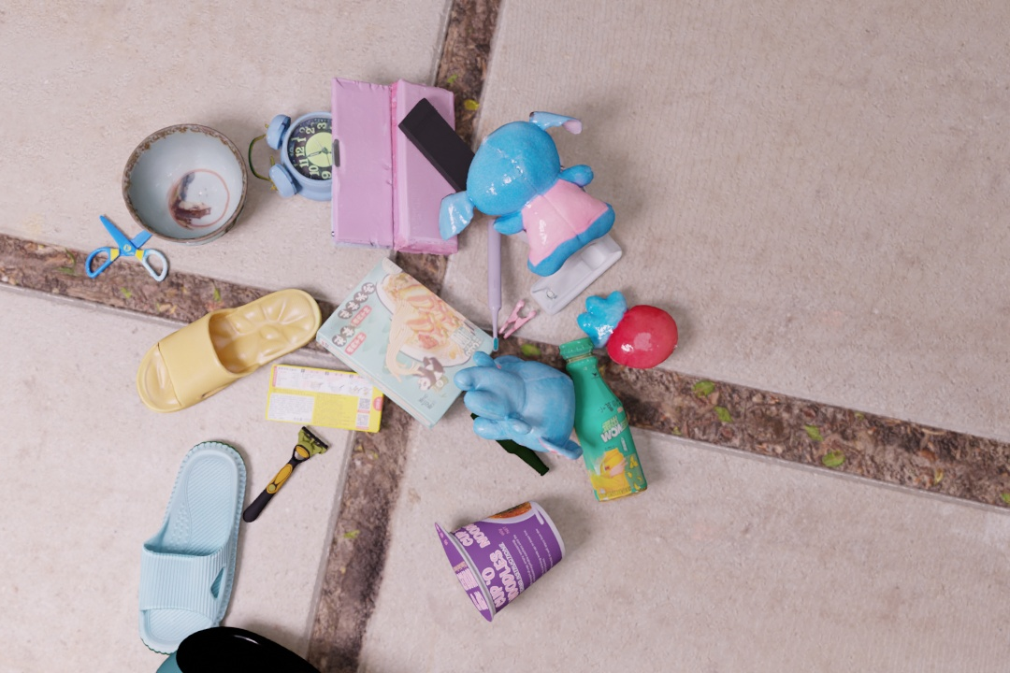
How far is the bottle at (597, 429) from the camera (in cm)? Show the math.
Opposite edges: (575, 339), (623, 497)
True span across the line of sight ≈ 21.4 cm
Span in pixels = √((623 - 575)² + (497 - 339)²) = 165 px
Focal length ≈ 860 px
Distance = focal length × true span / span in pixels = 860 × 21.4 / 165 = 111.5 cm
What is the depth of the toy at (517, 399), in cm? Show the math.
Opposite edges: (454, 383), (575, 412)
True span across the line of sight ≈ 15.4 cm
Span in pixels = √((575 - 454)² + (412 - 383)²) = 124 px
Distance = focal length × true span / span in pixels = 860 × 15.4 / 124 = 106.8 cm
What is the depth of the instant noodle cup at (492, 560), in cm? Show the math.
Opposite edges: (456, 576), (553, 522)
True span across the line of sight ≈ 13.9 cm
Span in pixels = √((553 - 456)² + (576 - 522)²) = 111 px
Distance = focal length × true span / span in pixels = 860 × 13.9 / 111 = 107.7 cm
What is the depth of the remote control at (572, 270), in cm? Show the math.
Opposite edges: (538, 304), (614, 240)
True span across the line of sight ≈ 13.4 cm
Span in pixels = √((614 - 538)² + (304 - 240)²) = 99 px
Distance = focal length × true span / span in pixels = 860 × 13.4 / 99 = 116.4 cm
